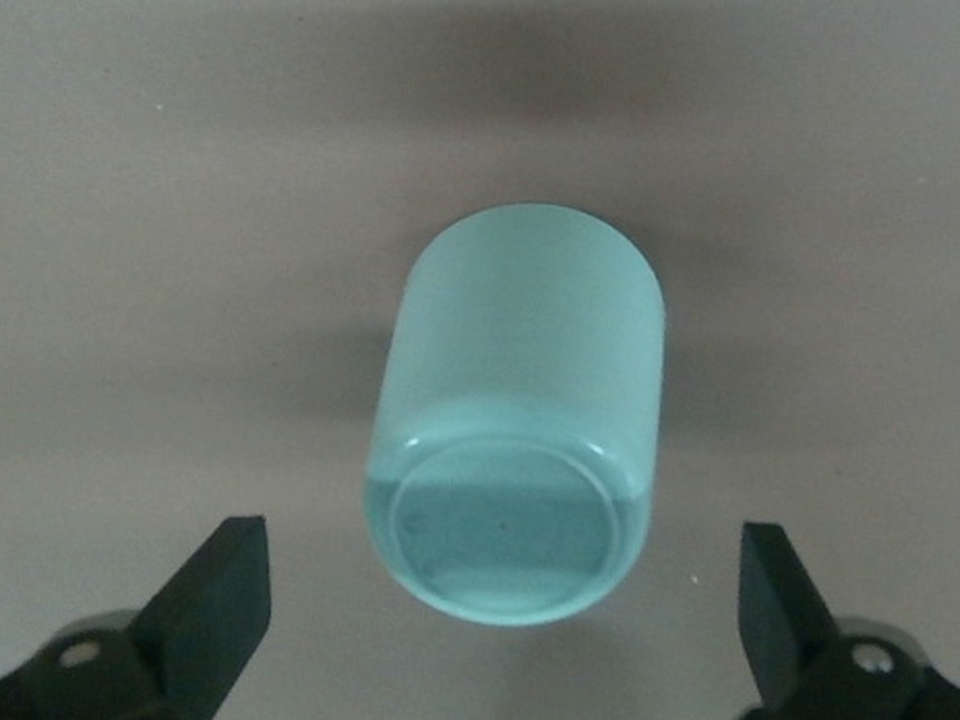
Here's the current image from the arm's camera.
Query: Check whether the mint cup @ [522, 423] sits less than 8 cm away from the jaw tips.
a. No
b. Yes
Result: b
